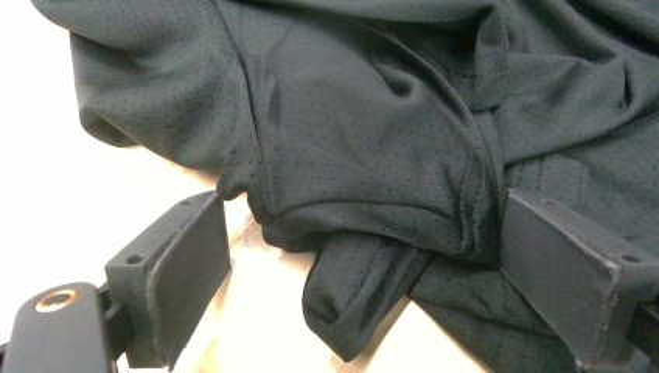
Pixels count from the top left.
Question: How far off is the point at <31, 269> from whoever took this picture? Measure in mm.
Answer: 99 mm

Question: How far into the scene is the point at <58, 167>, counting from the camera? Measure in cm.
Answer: 11.7 cm

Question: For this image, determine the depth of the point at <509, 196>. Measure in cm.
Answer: 8.2 cm

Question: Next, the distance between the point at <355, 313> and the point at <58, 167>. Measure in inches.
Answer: 4.5 in

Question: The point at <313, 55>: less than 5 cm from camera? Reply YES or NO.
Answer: NO

